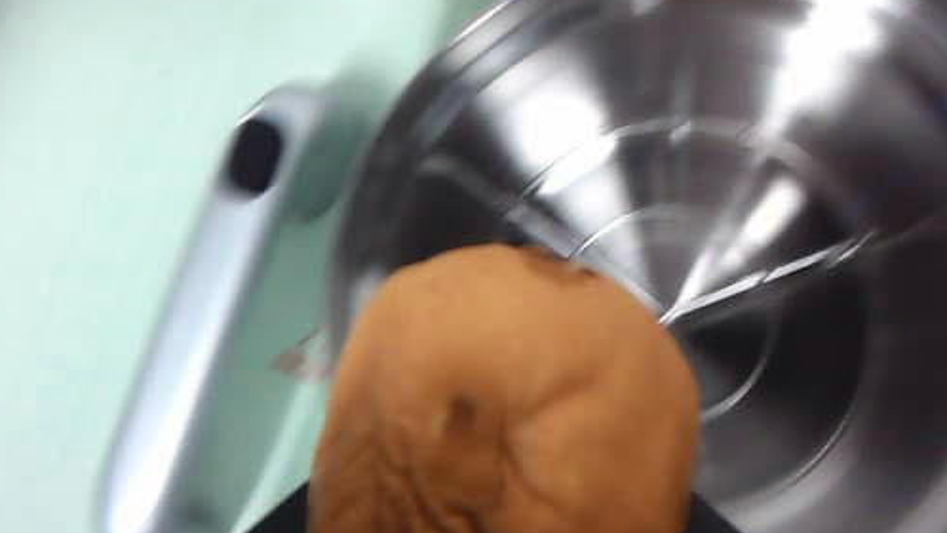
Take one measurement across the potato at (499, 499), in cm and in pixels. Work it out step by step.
True size ~ 4.2 cm
Opposite edges: (309, 494), (688, 504)
Apparent size = sqrt((688 - 309)**2 + (504 - 494)**2) = 379 px
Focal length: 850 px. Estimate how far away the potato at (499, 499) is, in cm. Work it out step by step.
Depth = focal length * true size / apparent size = 850 * 4.2 / 379 = 9.4 cm
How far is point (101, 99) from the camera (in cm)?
27.8
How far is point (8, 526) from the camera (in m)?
0.270
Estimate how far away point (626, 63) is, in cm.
20.3
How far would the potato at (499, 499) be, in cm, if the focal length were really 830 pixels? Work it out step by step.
Depth = focal length * true size / apparent size = 830 * 4.2 / 379 = 9.2 cm
